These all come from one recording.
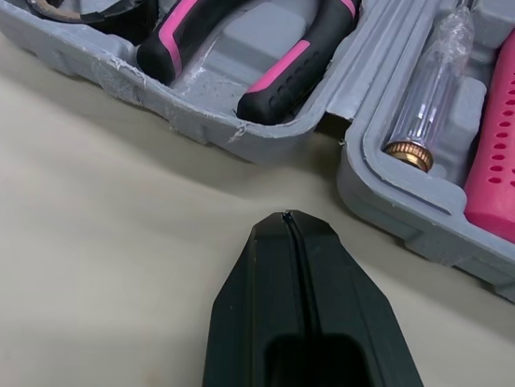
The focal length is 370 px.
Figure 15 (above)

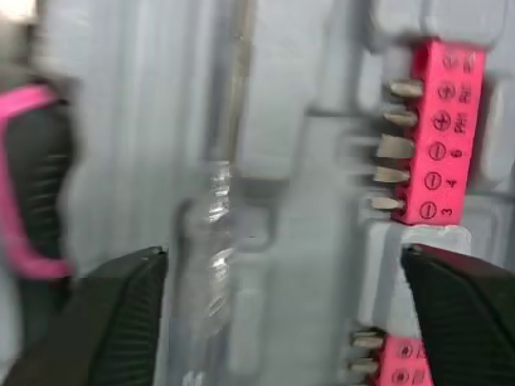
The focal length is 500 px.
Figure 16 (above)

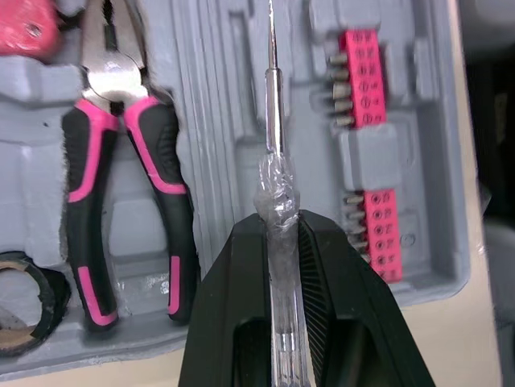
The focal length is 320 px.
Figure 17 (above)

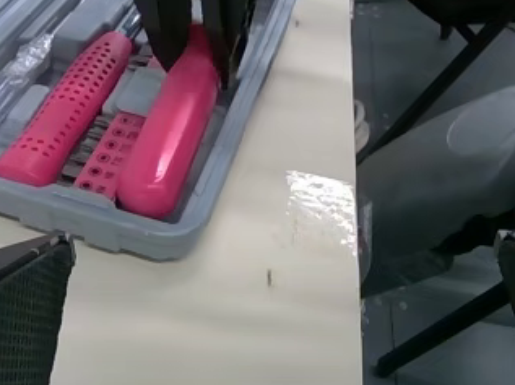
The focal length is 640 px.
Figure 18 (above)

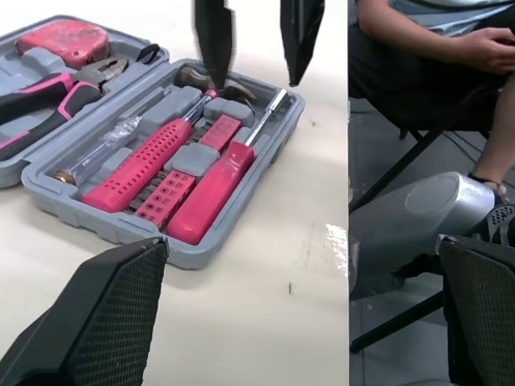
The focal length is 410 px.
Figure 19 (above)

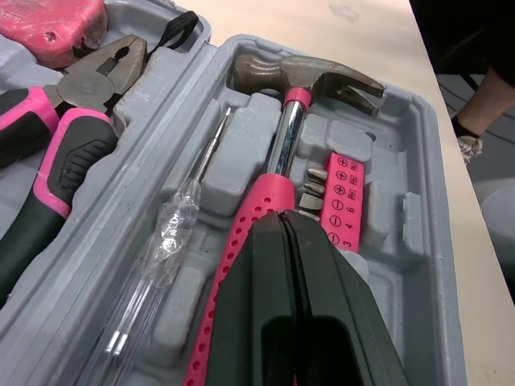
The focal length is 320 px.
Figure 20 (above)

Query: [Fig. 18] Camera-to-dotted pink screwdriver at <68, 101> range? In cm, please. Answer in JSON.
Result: {"result_cm": 25.6}
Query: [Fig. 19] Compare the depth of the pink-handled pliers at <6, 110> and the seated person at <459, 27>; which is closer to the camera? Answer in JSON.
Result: {"result": "pink-handled pliers"}
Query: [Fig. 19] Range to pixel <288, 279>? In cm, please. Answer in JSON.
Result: {"result_cm": 23.0}
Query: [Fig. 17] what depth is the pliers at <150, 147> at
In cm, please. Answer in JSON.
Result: {"result_cm": 13.3}
